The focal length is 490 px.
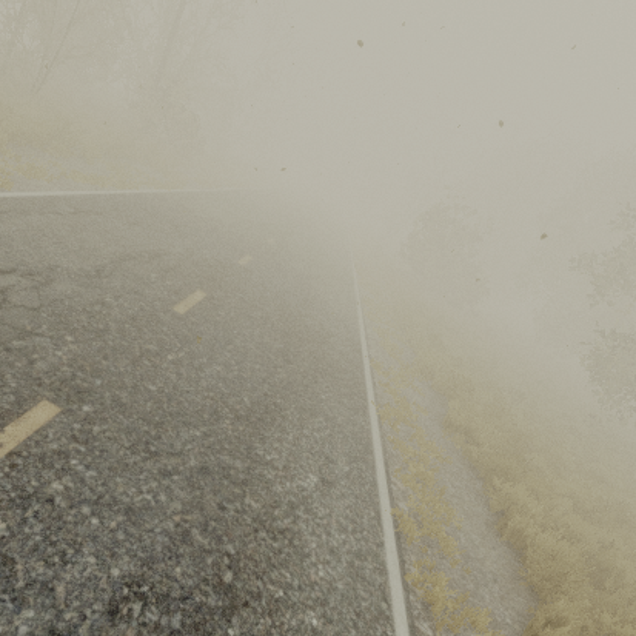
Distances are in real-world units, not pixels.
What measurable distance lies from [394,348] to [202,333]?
26.1 feet

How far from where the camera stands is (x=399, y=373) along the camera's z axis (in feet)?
40.0

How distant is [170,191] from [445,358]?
1009 centimetres

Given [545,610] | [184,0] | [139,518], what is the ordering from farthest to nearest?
1. [184,0]
2. [545,610]
3. [139,518]

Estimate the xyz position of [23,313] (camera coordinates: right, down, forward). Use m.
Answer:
(-3.15, -0.05, 4.98)

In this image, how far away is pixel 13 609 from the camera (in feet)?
7.64

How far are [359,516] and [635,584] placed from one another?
15.9ft

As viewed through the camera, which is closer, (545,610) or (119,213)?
(545,610)

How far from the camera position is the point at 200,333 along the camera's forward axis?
7.12m

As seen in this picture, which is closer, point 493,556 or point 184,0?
point 493,556

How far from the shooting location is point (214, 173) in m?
28.9

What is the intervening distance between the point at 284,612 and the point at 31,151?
497 inches

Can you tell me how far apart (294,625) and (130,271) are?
6015mm

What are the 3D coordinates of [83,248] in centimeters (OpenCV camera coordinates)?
(-371, -108, 760)

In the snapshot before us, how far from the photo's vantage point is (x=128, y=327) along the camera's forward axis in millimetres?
6013

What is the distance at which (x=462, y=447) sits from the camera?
10080mm

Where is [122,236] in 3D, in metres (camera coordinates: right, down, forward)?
(-3.72, -1.52, 9.21)

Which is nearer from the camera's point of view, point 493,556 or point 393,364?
point 493,556

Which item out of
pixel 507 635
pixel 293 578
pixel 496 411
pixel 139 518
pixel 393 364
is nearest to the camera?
pixel 139 518

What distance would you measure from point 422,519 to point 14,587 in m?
5.07

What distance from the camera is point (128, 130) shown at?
22.3 m

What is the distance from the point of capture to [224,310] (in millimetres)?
8573

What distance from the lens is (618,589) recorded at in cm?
770
